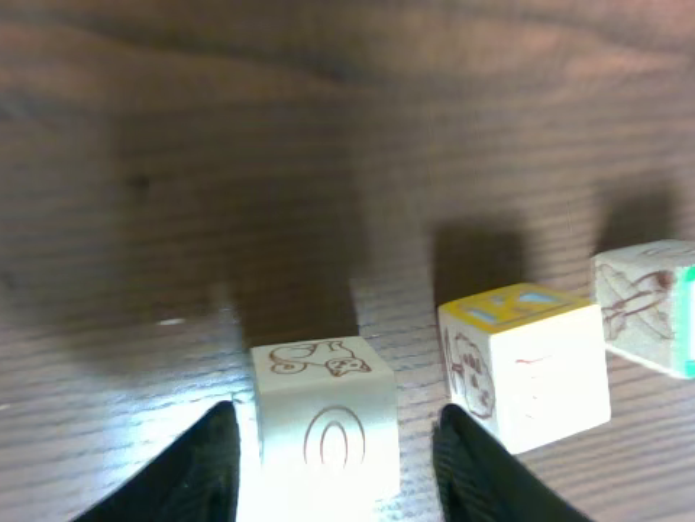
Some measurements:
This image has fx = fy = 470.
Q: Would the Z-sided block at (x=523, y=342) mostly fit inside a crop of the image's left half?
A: No.
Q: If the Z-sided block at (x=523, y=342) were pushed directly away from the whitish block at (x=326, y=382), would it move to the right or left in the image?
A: Right.
